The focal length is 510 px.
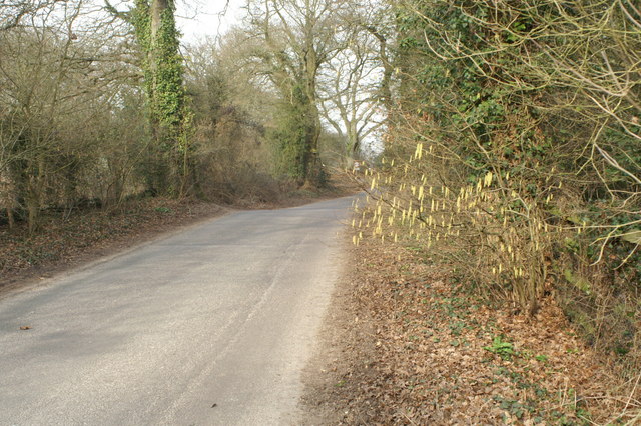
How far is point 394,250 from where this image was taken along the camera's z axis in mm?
12039

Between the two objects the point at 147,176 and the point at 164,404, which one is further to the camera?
the point at 147,176

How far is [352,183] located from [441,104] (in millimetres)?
2013

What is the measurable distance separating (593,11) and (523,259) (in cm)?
323

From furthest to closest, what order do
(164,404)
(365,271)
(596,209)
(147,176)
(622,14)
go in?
(147,176) > (365,271) > (596,209) > (622,14) > (164,404)

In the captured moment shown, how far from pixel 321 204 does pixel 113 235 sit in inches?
627

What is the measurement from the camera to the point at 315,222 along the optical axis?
685 inches

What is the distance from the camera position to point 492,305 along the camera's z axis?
7906mm

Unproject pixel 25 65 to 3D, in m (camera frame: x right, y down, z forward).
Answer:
(-6.37, -3.19, 11.04)

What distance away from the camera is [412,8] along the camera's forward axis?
6.78 m

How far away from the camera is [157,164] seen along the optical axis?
720 inches

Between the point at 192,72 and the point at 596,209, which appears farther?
the point at 192,72

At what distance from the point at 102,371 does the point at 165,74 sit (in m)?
15.6

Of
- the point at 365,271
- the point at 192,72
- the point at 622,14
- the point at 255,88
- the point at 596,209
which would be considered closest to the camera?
the point at 622,14

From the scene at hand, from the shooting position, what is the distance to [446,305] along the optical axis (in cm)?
801

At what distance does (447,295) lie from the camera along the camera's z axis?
8.55 meters

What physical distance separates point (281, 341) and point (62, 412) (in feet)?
8.64

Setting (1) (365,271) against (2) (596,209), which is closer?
(2) (596,209)

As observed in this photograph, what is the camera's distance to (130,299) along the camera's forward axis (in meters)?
7.95

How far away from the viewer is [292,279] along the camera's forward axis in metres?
9.49

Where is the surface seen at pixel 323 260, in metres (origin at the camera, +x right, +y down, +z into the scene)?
(0.06, 1.06, 11.34)

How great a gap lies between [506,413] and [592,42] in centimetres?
468

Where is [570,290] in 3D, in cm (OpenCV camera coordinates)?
(362, 112, 741)
